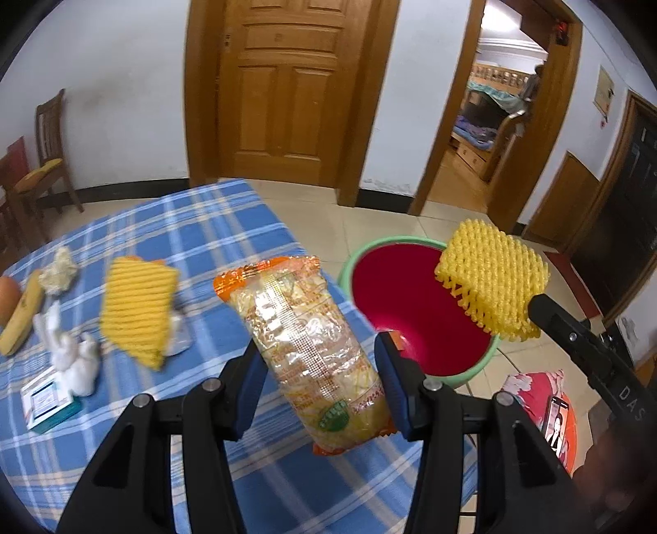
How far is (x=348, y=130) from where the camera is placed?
126.4cm

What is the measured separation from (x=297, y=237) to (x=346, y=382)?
3.682 feet

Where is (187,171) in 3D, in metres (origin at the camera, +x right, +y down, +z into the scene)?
(-0.790, -0.573, 1.212)

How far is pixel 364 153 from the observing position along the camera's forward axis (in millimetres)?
1204

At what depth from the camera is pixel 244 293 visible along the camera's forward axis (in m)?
0.106

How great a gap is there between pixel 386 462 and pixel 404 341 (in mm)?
375

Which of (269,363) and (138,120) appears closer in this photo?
(269,363)

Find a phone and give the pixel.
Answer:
(557,423)

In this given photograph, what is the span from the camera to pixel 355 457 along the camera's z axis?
152 millimetres

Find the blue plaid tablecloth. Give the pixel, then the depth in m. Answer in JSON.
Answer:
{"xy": [197, 230], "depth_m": 0.303}

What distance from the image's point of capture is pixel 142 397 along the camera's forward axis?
0.202ft

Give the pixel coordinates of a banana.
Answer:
(23, 316)

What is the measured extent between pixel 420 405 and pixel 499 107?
3.969 metres

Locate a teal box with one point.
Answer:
(51, 401)

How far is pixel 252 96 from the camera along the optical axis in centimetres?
113.9

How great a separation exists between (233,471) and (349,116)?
151.5cm

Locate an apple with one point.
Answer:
(6,292)

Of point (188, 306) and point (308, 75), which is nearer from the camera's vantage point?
point (188, 306)

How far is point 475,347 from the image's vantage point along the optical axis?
31.6 cm

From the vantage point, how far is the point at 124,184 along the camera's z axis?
1.168 metres

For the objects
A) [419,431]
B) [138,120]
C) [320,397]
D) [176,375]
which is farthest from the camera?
[138,120]

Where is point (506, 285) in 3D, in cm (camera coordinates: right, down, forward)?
(11.1, 0.8, 12.5)
